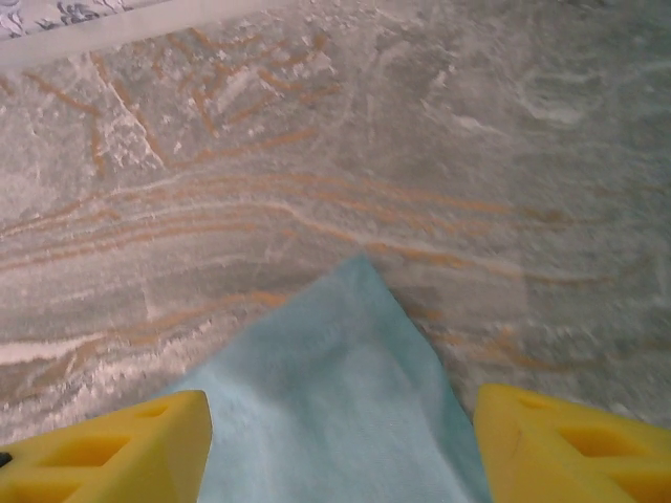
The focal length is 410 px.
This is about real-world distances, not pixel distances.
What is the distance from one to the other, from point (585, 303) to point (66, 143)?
18.0 cm

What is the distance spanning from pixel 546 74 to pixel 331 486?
141mm

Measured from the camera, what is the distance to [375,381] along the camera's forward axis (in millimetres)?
119

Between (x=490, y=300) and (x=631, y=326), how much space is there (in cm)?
3.9

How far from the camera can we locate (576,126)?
124mm

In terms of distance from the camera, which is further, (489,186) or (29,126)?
(29,126)

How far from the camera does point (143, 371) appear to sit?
5.06 inches

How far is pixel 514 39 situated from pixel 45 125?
0.168 m

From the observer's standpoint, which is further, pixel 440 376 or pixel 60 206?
pixel 60 206

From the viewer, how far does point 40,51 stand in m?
0.156

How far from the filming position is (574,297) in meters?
0.116

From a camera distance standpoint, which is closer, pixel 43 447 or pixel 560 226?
pixel 43 447

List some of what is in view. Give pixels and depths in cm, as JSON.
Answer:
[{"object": "t-shirt", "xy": [336, 388], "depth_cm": 12.0}]

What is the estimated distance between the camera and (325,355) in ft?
0.401

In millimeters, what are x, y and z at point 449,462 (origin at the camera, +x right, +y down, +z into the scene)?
(31, 58, 113)

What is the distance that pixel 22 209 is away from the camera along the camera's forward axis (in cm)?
14.5

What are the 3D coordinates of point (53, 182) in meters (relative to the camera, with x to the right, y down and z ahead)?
(-0.101, -0.025, 0.145)

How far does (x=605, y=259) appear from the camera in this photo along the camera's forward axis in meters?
0.117
